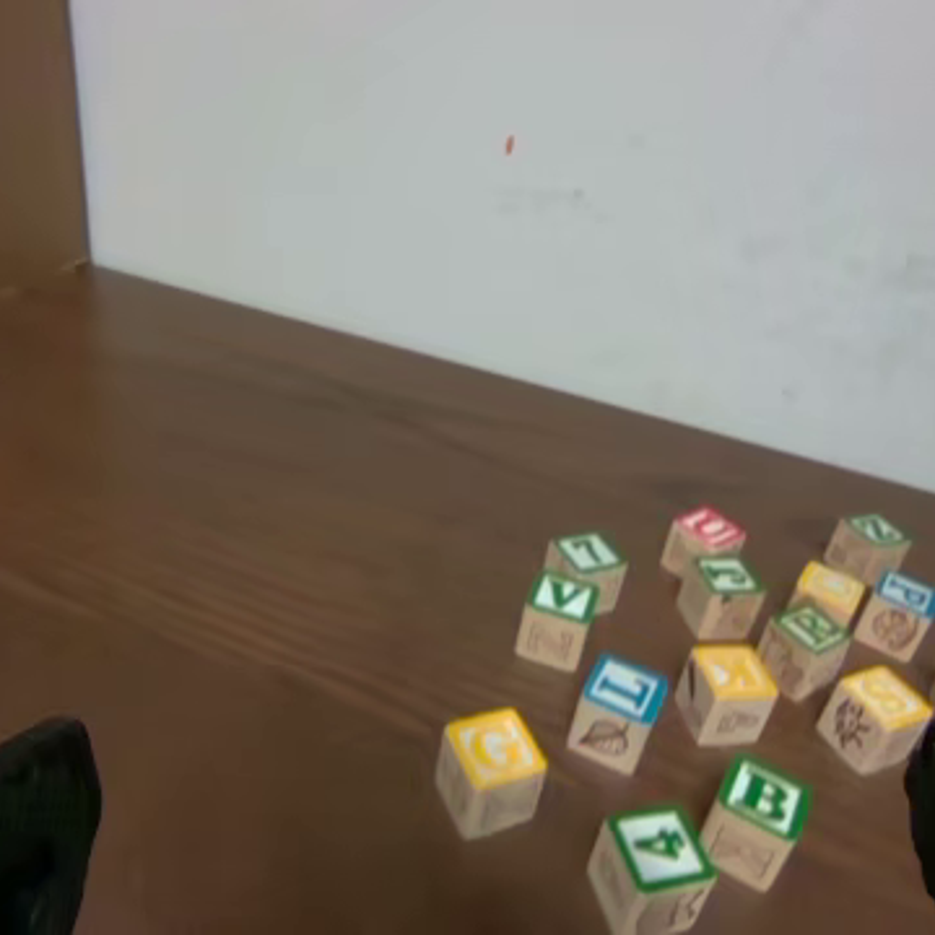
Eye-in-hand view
**Which is nearer the left edge of the frame, the yellow-topped cube at (494,764) or the green-lettered cube at (650,860)?**
the yellow-topped cube

**After rotating the image 180 degrees, is the yellow-topped cube at (494,764) on the left or right of the green-lettered cube at (650,860)?**
right

